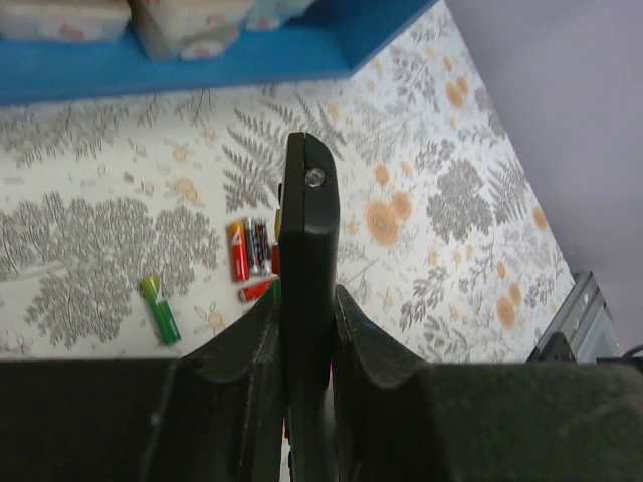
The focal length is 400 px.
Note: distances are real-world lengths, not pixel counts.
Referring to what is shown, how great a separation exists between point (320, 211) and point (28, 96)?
23.2cm

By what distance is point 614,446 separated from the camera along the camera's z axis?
1.16 inches

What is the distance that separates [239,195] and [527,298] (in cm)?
42.5

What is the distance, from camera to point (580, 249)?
0.658 metres

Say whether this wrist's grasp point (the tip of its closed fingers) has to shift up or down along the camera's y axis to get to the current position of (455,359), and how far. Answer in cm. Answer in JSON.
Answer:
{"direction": "down", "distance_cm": 10.0}

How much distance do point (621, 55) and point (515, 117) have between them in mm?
152

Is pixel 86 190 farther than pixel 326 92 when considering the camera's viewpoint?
No

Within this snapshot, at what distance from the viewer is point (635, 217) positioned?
0.591 m

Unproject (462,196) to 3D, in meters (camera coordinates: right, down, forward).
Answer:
(0.187, -0.061, 0.493)

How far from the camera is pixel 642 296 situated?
626mm

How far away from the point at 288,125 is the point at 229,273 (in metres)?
0.150

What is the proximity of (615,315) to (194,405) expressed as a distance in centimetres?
82.2

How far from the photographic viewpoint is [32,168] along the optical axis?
0.223m

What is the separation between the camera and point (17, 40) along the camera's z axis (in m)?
0.223

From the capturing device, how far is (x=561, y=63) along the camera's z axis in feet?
1.921

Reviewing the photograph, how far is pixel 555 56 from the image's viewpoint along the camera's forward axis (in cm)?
58.7

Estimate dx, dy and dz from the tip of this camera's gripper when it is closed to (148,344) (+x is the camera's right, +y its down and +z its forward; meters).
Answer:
(-0.098, 0.042, 0.085)

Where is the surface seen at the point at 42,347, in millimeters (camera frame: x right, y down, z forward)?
(-142, 54, 204)

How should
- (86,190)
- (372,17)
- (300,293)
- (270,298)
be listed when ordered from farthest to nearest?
(372,17), (86,190), (270,298), (300,293)

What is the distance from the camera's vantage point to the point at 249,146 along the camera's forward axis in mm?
318

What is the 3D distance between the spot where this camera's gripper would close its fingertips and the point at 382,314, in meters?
0.221

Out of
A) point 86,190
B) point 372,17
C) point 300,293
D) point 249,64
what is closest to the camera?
point 300,293

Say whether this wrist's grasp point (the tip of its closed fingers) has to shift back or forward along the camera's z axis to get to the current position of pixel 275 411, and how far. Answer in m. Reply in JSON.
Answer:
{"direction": "back", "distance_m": 0.061}

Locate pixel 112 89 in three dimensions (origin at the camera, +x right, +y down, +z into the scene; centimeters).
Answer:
(-13.0, -10.0, 25.2)

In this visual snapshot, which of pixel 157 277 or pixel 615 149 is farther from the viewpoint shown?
pixel 615 149

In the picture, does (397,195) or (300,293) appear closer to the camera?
(300,293)

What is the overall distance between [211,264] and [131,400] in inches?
9.71
